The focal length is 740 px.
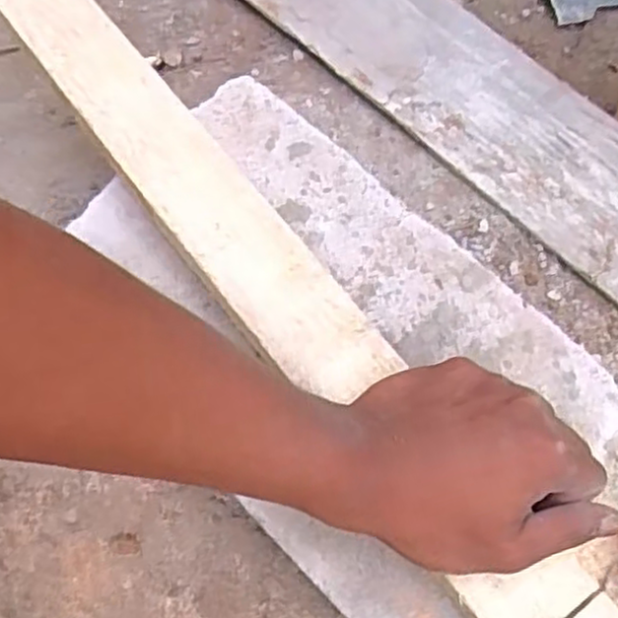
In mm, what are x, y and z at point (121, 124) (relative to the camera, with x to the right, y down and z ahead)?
(-114, -112, 452)

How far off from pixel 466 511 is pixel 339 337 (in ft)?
0.38

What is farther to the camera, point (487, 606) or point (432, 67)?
point (432, 67)

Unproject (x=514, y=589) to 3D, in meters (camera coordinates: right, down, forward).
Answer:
(0.095, 0.130, 0.341)

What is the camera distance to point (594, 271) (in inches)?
20.46

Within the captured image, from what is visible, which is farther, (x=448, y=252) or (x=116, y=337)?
(x=448, y=252)

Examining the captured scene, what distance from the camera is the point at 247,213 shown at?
1.399 feet

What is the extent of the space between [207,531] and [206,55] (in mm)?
403

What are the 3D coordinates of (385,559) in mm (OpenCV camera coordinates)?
(40, 130, 384)

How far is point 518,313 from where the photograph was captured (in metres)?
0.43

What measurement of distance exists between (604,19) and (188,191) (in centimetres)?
41.0

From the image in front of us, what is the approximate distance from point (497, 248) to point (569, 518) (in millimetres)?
245

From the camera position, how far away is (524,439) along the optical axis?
0.33m

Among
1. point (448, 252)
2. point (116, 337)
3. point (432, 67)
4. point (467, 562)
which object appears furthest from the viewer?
point (432, 67)

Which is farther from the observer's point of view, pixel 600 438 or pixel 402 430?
pixel 600 438

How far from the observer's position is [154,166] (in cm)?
44.1

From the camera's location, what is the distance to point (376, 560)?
1.262ft

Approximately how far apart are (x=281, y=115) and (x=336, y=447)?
0.908 ft

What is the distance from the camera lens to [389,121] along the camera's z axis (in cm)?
58.5

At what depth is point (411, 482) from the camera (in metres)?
0.32

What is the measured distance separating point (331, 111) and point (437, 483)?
0.36 meters

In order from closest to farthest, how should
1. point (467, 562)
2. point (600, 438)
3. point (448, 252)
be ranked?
point (467, 562) < point (600, 438) < point (448, 252)

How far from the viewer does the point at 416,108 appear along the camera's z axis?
0.58 metres
